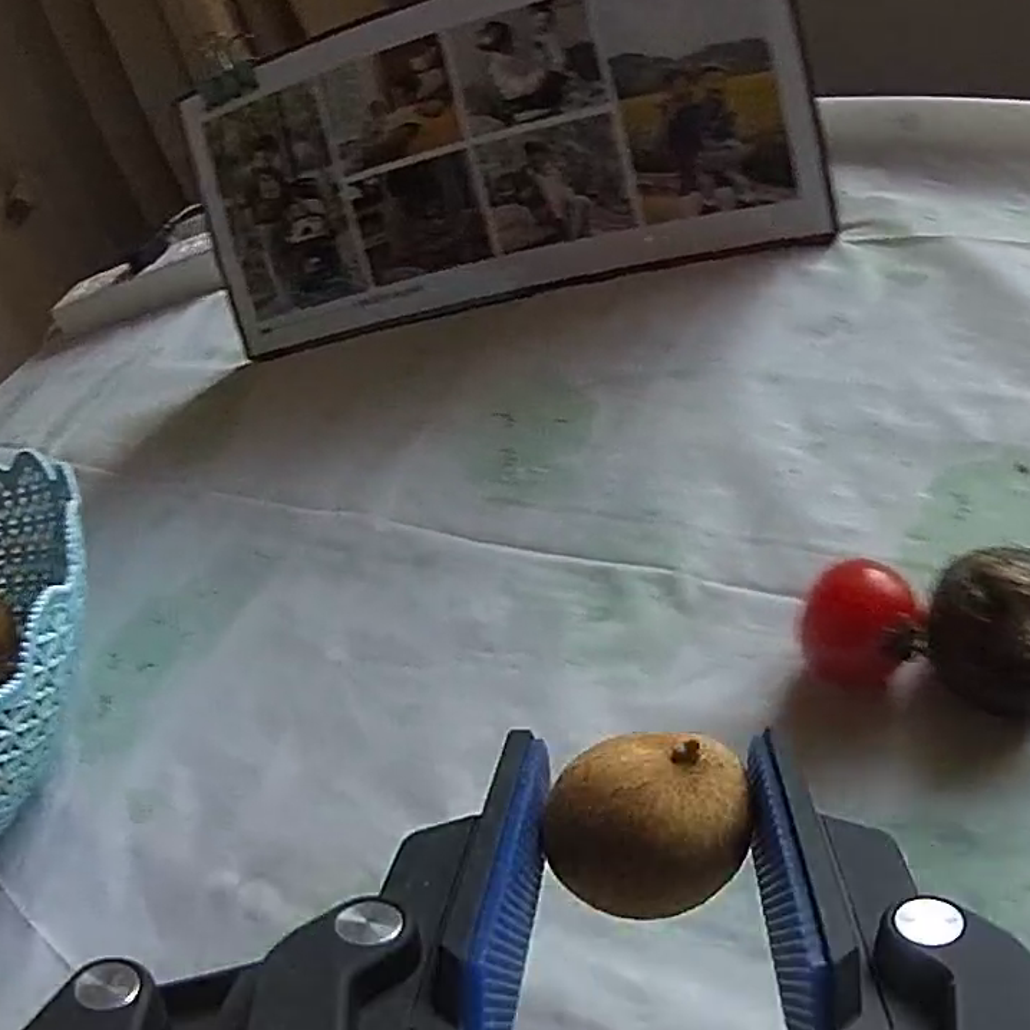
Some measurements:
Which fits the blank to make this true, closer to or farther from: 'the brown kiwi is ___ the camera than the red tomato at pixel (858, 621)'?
closer to
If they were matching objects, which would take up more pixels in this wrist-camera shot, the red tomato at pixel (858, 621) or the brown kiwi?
the brown kiwi
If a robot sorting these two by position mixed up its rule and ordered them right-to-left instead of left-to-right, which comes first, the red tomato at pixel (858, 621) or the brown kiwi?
the red tomato
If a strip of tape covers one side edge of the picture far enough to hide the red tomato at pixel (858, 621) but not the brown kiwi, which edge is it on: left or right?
right
